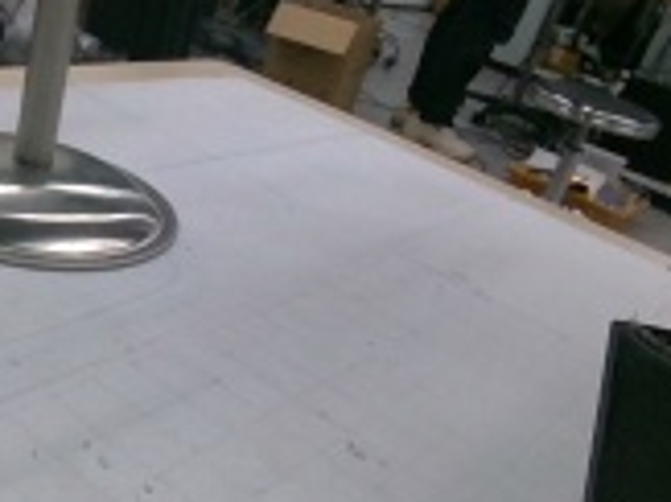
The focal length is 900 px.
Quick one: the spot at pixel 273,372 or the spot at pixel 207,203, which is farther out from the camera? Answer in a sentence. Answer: Given the spot at pixel 207,203 and the spot at pixel 273,372, the farther one from the lens is the spot at pixel 207,203.
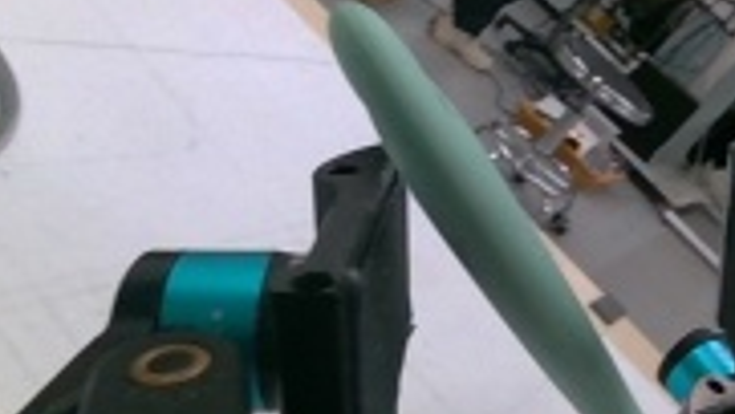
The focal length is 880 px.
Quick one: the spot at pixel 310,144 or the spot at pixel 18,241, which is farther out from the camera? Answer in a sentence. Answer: Given the spot at pixel 18,241 and the spot at pixel 310,144, the farther one from the lens is the spot at pixel 310,144.
